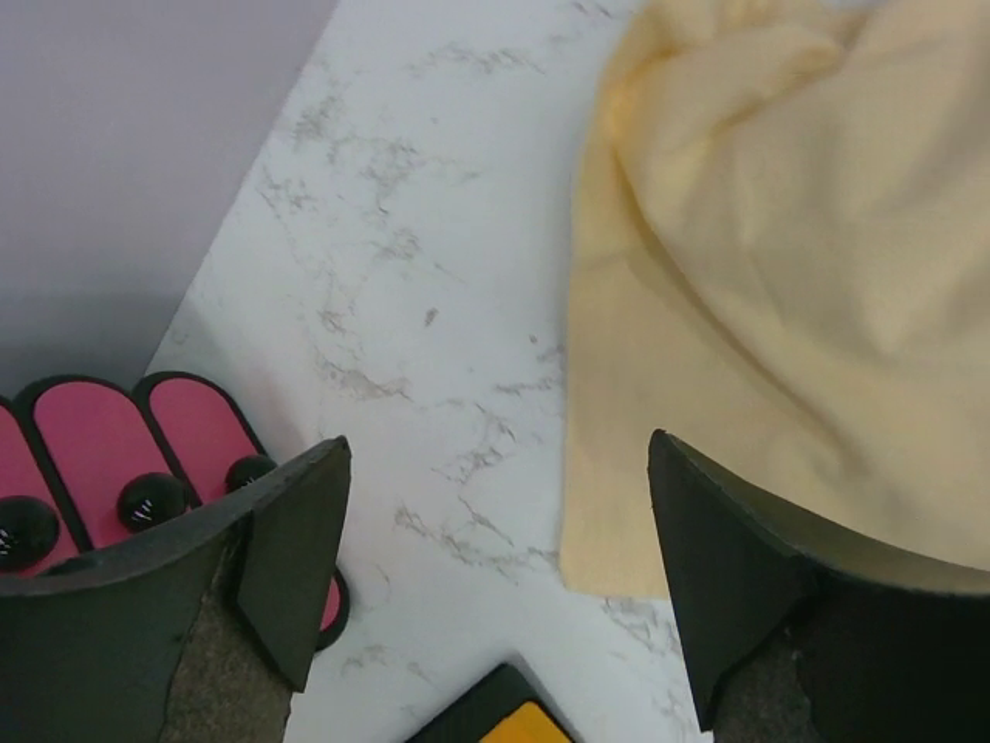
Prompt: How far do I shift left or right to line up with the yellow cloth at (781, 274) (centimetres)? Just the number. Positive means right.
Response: 10.1

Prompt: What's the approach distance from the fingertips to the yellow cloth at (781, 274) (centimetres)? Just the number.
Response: 8.4

